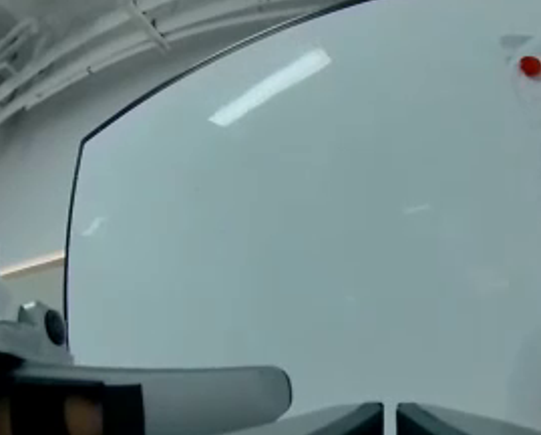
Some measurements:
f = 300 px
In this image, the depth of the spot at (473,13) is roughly 34.2 centimetres.
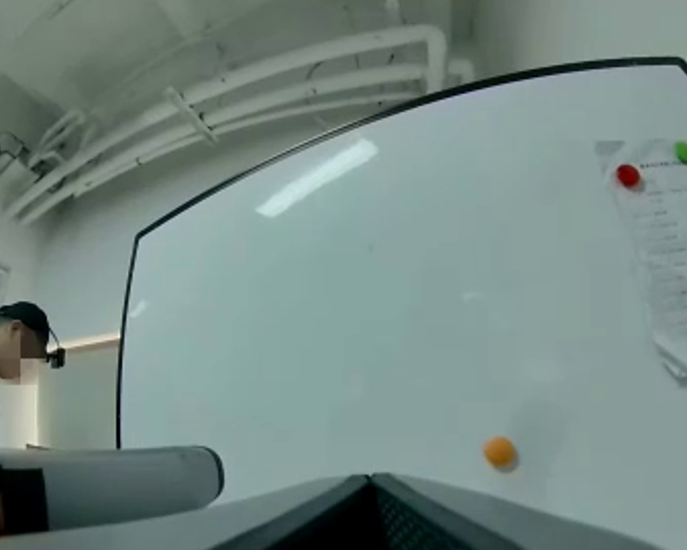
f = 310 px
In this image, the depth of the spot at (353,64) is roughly 170.9 centimetres.
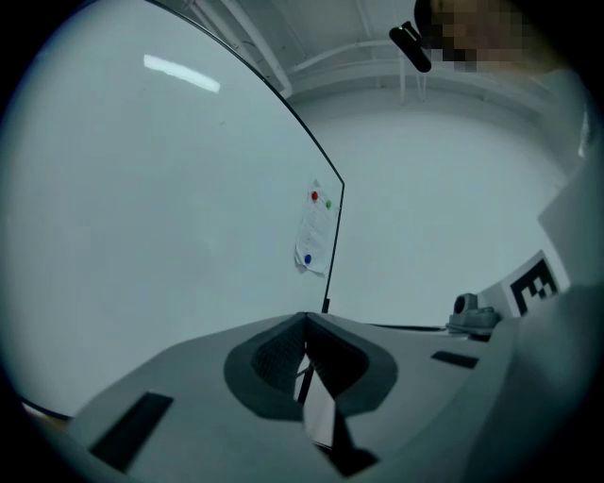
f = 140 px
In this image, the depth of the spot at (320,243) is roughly 52.1 centimetres.
